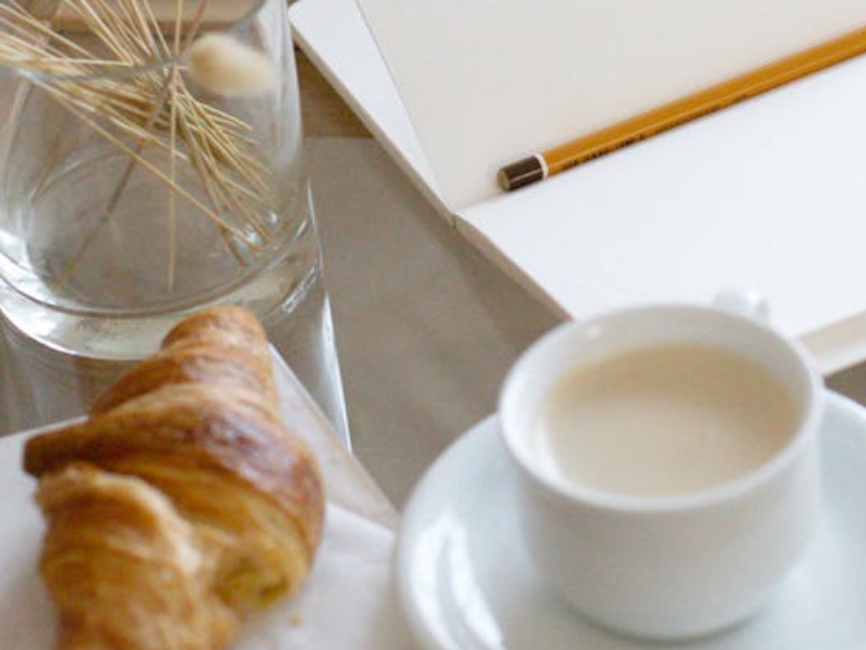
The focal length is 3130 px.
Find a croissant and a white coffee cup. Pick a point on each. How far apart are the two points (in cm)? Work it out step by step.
Croissant: pixel (167, 528), depth ≈ 77.9 cm
White coffee cup: pixel (672, 444), depth ≈ 77.5 cm
Difference in the image plane ≈ 12.7 cm
Depth difference = 77.9 - 77.5 = 0.4 cm
Total distance = sqrt(difference in the image plane^2 + depth difference^2) = sqrt(12.7^2 + 0.4^2) = 12.7 cm
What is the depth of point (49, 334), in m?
0.941
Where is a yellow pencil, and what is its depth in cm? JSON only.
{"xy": [730, 92], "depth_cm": 98.1}
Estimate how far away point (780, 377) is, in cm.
78.3
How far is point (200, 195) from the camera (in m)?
0.954
